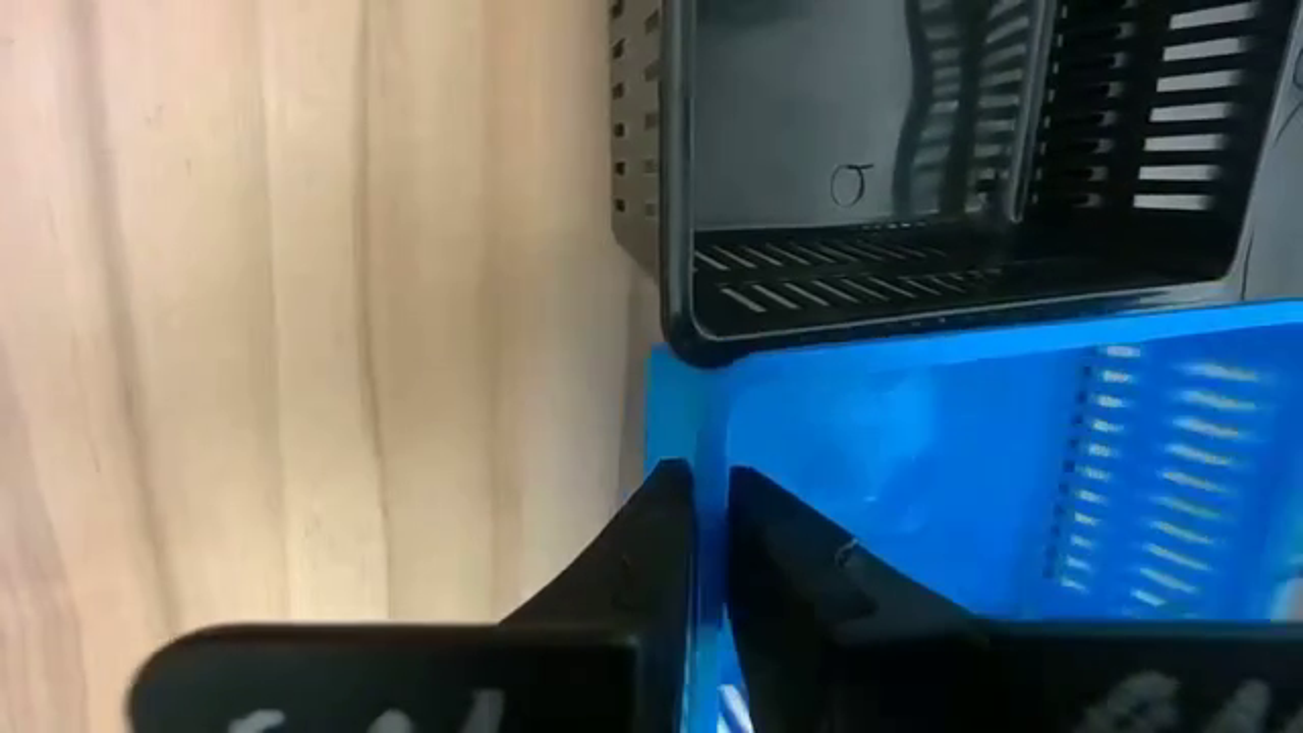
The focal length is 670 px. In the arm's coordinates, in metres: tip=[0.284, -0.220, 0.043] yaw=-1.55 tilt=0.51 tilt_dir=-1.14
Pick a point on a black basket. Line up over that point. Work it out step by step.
Black basket: pixel (911, 163)
Going straight down, the gripper lands at: (577, 407)
Error right in the picture ~ 0.083 m
Error up in the picture ~ 0.061 m
Picture right, in the arm's axes = (cos(yaw), sin(yaw)) = (cos(-1.55), sin(-1.55)) = (0.021, -1.000)
Picture up, in the arm's axes = (-sin(yaw), cos(yaw)) = (1.000, 0.021)
Move = error right * picture right + error up * picture up = 0.083 * (0.021, -1.000) + 0.061 * (1.000, 0.021) = (0.063, -0.082) m
Target = tip + move = (0.284, -0.220) + (0.063, -0.082) = (0.347, -0.302) m
Length of the move = sqrt(0.063**2 + (-0.082)**2) = 0.103 m
Lined up to begin with (within 0.02 m)? 0.103 >= 0.02, so no
